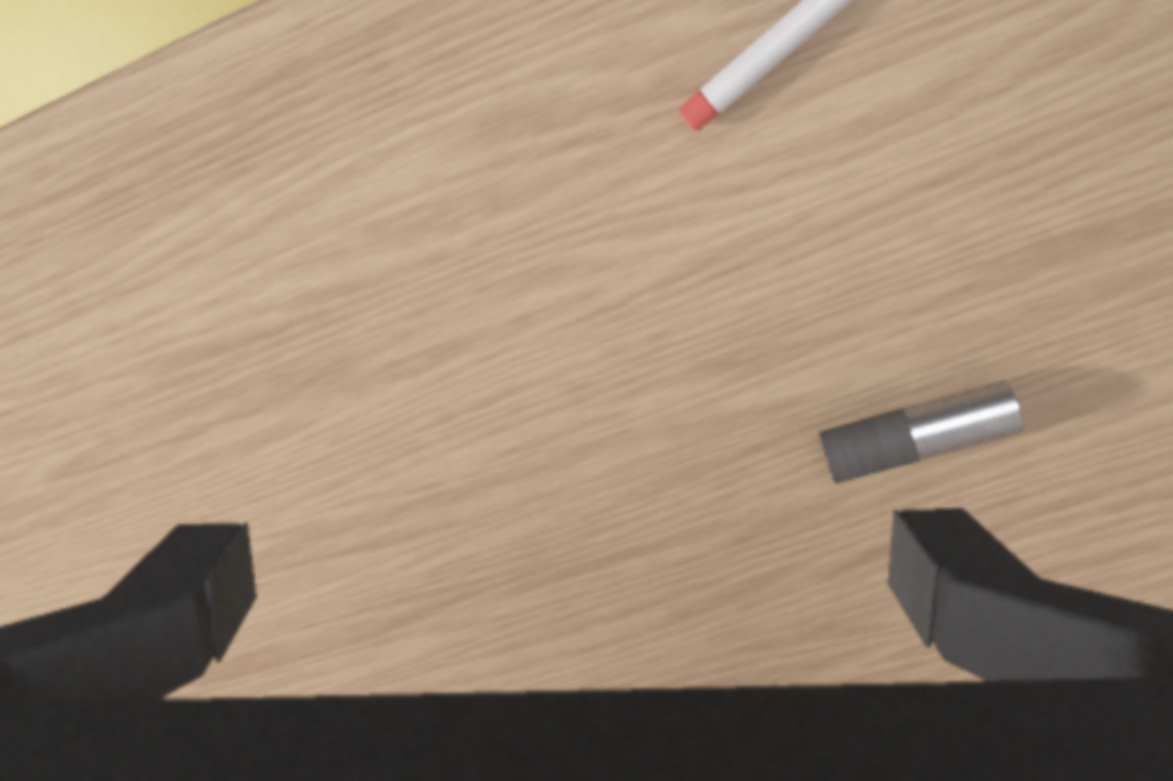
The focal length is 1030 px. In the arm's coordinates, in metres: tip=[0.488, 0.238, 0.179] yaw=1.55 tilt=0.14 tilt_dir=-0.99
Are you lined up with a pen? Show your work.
Pen: pixel (782, 39)
Spot straight below the gripper: (643, 192)
Gap right in the image ≈ 0.045 m
Gap up in the image ≈ 0.053 m
Image right, in the arm's axes = (cos(yaw), sin(yaw)) = (cos(1.55), sin(1.55)) = (0.021, 1.000)
Image up, in the arm's axes = (-sin(yaw), cos(yaw)) = (-1.000, 0.021)
Move = gap right × image right + gap up × image up = 0.045 × (0.021, 1.000) + 0.053 × (-1.000, 0.021) = (-0.052, 0.046) m
Goal = tip + move = (0.488, 0.238) + (-0.052, 0.046) = (0.436, 0.284) m
Distance to move = √((-0.052)² + 0.046²) = 0.069 m
Lined up (within 0.02 m)? 0.069 ≥ 0.02, so no
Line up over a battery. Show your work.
Battery: pixel (921, 431)
Spot straight below the gripper: (643, 192)
Gap right in the image ≈ 0.103 m
Gap up in the image ≈ -0.083 m
Image right, in the arm's axes = (cos(yaw), sin(yaw)) = (cos(1.55), sin(1.55)) = (0.021, 1.000)
Image up, in the arm's axes = (-sin(yaw), cos(yaw)) = (-1.000, 0.021)
Move = gap right × image right + gap up × image up = 0.103 × (0.021, 1.000) + (-0.083) × (-1.000, 0.021) = (0.085, 0.101) m
Goal = tip + move = (0.488, 0.238) + (0.085, 0.101) = (0.573, 0.339) m
Distance to move = √(0.085² + 0.101²) = 0.132 m
Lined up before the move (within 0.02 m)? 0.132 ≥ 0.02, so no
